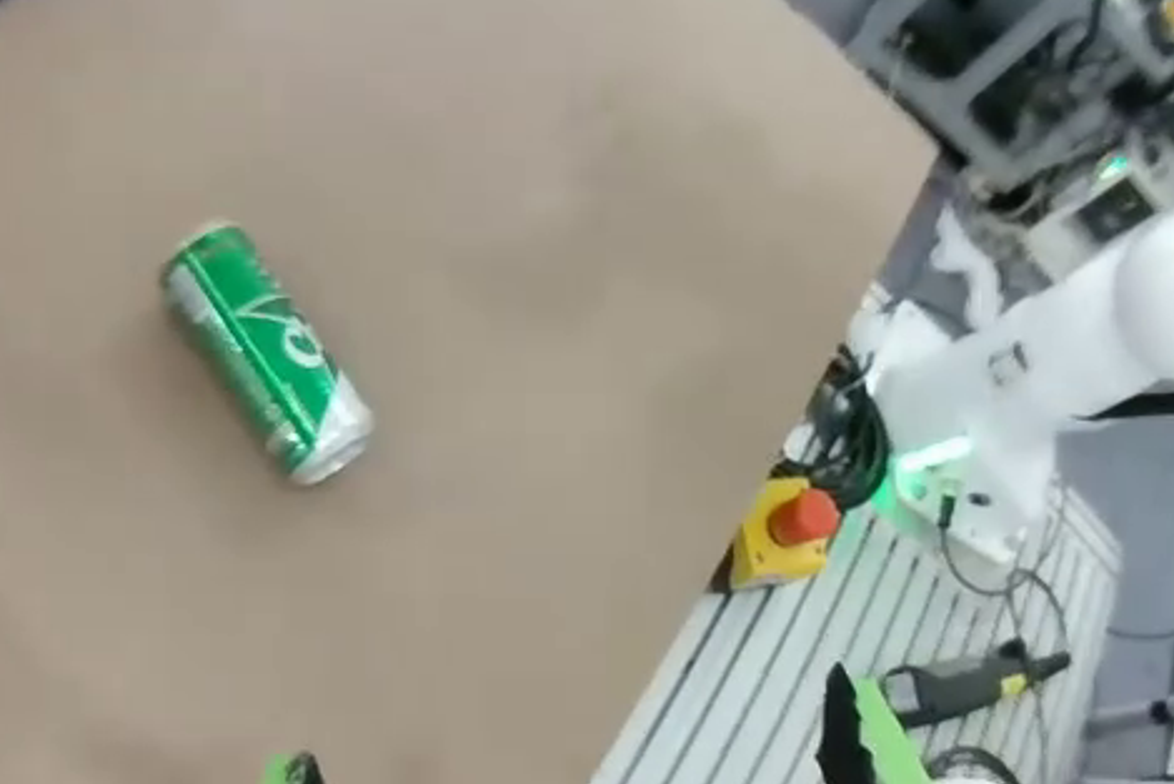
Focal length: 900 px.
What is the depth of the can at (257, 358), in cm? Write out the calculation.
Real size ≈ 5.2 cm
Edges: (223, 382), (307, 324)
Size in the image = √((307 − 223)² + (382 − 324)²) = 102 px
Distance = focal length × real size ÷ size in the image = 900 × 5.2 ÷ 102 = 45.9 cm
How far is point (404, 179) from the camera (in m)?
0.538
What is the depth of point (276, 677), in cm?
42.9
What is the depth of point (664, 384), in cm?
57.0
